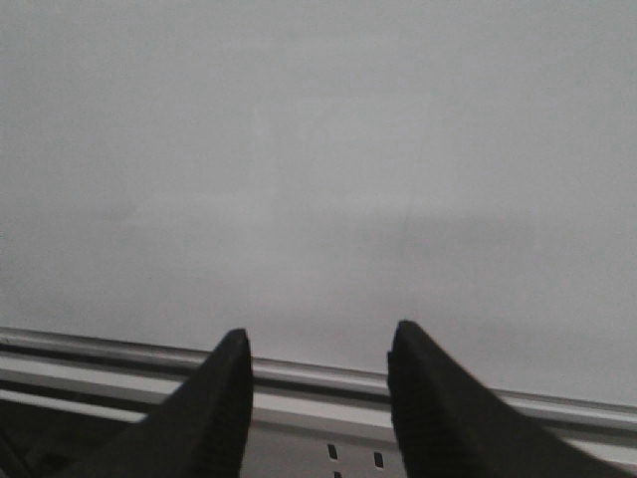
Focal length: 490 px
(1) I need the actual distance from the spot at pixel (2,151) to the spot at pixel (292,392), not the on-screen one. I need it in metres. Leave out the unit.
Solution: 0.266
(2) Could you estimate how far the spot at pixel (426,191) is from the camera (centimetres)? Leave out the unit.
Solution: 25.5
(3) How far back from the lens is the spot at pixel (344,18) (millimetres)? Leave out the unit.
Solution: 219
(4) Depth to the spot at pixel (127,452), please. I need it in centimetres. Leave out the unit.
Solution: 6.7
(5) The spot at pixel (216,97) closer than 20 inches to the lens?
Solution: yes
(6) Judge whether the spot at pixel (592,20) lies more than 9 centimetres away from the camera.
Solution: yes
